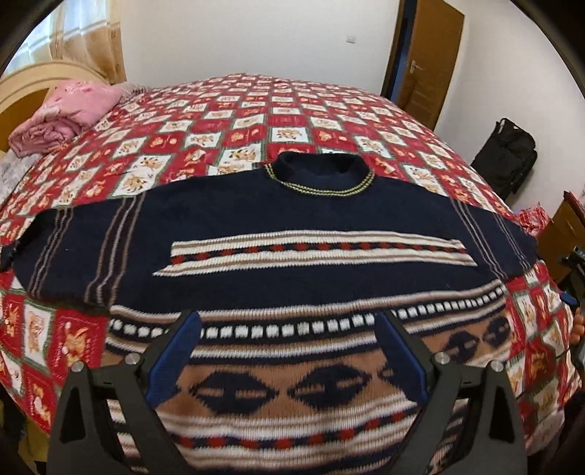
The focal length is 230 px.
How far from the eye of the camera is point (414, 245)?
251mm

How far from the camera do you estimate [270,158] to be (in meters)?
0.361

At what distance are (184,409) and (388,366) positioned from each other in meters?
0.170

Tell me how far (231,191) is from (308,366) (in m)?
0.224

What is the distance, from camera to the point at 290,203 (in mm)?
272

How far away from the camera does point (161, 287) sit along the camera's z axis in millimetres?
184

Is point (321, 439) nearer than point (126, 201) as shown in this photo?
Yes

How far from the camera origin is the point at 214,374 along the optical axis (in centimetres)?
14.7

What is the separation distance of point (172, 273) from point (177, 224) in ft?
0.228

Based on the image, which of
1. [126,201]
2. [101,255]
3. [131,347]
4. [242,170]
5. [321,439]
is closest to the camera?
[321,439]

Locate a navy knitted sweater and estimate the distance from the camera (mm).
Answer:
(292,263), 218 mm

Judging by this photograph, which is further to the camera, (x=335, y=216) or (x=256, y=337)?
(x=335, y=216)

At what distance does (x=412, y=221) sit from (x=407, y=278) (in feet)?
0.332

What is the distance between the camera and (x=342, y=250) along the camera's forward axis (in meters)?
0.234

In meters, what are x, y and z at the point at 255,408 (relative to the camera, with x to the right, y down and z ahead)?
(-0.023, 0.119, 0.136)

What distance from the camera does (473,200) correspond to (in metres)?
0.373

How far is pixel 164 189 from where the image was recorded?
277 millimetres

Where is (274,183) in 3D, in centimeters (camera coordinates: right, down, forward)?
(-1.5, -8.9, 29.3)
